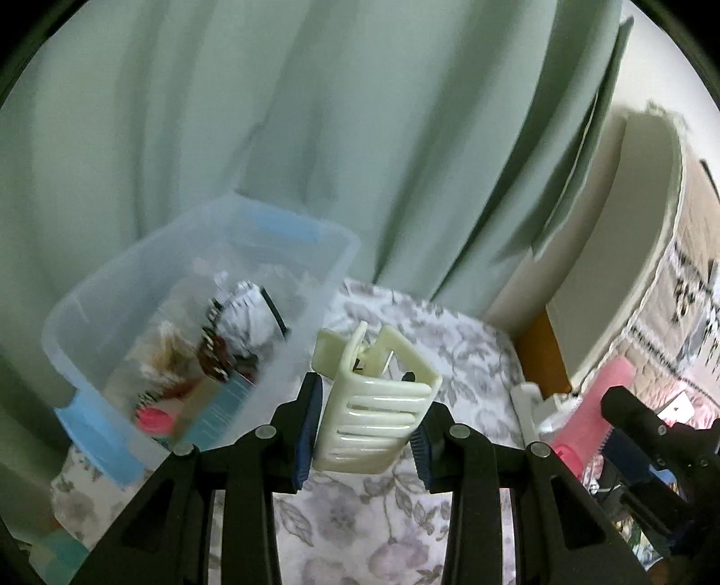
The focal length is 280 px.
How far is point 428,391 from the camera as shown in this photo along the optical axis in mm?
83

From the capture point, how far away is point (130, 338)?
0.746 ft

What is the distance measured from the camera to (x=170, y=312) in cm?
30.2

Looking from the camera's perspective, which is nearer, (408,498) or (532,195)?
(408,498)

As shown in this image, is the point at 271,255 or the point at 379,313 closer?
the point at 271,255

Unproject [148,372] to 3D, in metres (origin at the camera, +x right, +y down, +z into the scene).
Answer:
(-0.207, 0.063, 0.208)

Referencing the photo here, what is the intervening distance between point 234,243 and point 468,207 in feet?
1.056

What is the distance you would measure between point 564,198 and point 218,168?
53.8cm

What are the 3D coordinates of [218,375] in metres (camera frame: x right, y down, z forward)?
(-0.139, 0.067, 0.243)

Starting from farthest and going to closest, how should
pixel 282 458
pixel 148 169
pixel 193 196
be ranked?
pixel 193 196
pixel 148 169
pixel 282 458

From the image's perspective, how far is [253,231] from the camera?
30.7 cm

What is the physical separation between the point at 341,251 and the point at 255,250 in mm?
111

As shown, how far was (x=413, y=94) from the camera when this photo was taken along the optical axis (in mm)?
283

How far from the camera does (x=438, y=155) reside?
0.327 meters

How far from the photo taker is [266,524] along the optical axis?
0.152 feet

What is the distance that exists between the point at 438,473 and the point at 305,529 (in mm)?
210

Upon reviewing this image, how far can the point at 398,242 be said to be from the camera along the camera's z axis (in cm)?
41.8

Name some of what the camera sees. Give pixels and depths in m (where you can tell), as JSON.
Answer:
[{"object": "pink hair roller clip", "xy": [593, 405]}, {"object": "clear plastic container", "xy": [112, 278]}, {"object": "green curtain", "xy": [315, 135], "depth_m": 0.309}, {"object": "flowered cloth", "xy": [360, 531], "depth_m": 0.201}]
